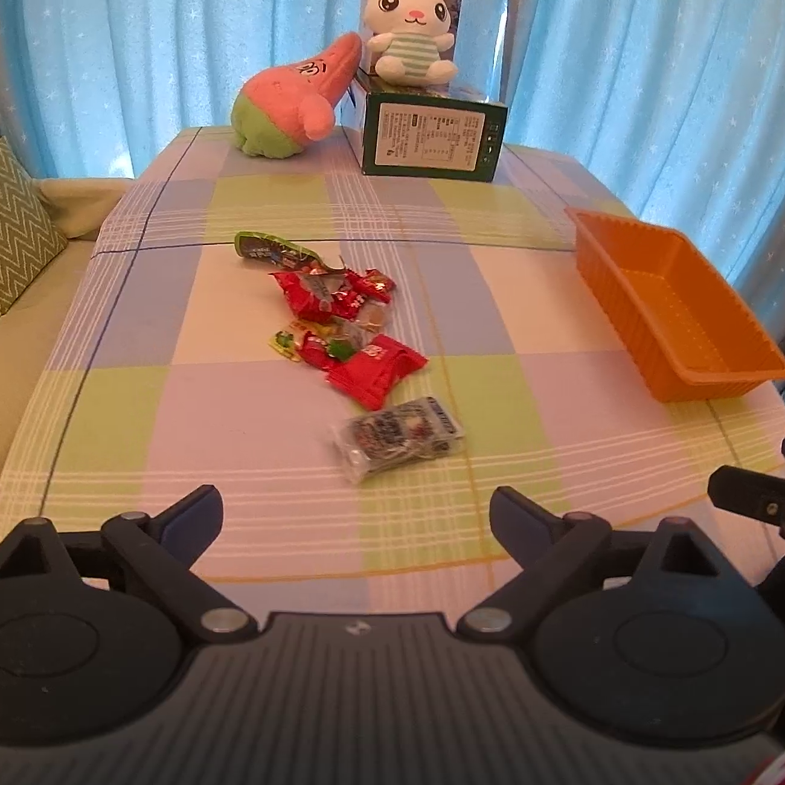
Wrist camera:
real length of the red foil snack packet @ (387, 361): 5.7 centimeters.
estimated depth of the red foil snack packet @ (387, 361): 33.6 centimeters.
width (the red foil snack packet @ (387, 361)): 3.7 centimeters.
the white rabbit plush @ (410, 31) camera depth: 47.1 centimeters.
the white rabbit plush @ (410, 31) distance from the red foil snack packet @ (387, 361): 47.9 centimeters.
